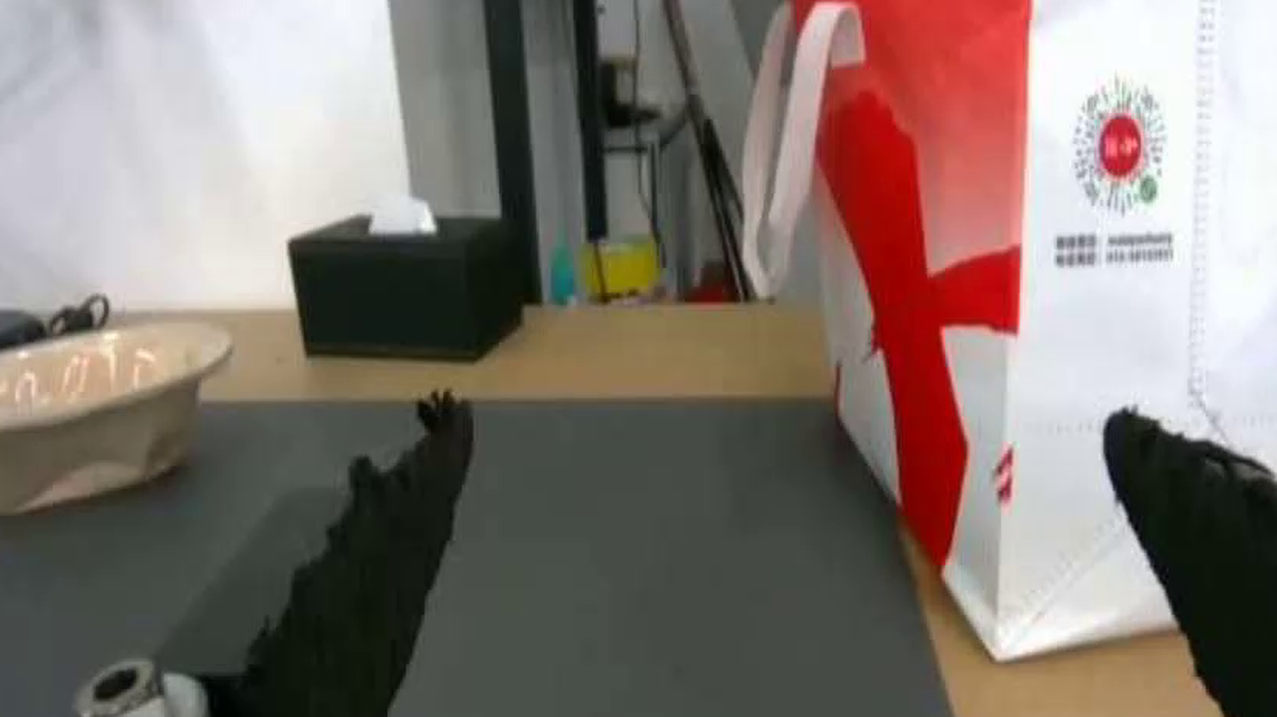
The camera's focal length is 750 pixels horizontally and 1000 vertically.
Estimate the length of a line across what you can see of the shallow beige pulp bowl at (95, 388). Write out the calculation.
Actual size ≈ 12.5 cm
Opposite edges: (83, 335), (119, 487)
Size in the image = √((119 - 83)² + (487 - 335)²) = 156 px
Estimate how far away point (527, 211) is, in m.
1.067
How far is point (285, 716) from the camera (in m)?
0.075
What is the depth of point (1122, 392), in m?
0.369
